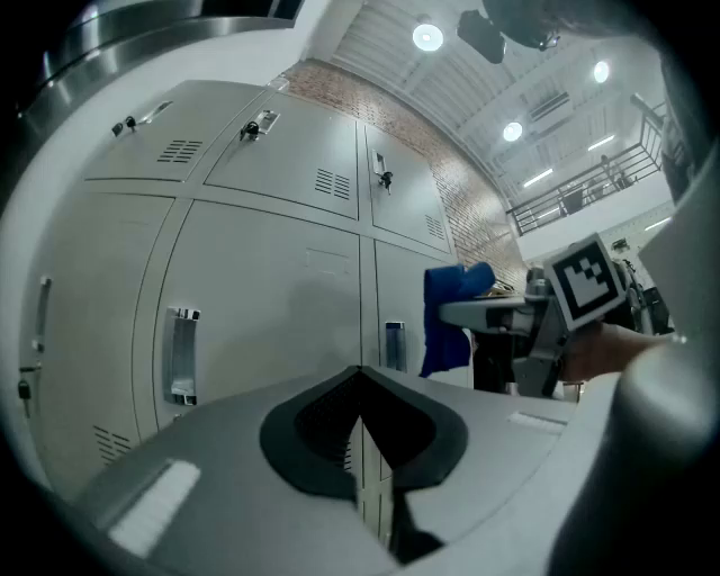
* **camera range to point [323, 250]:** 24.7 cm
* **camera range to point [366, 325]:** 24.9 cm
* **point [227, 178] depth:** 19.6 cm
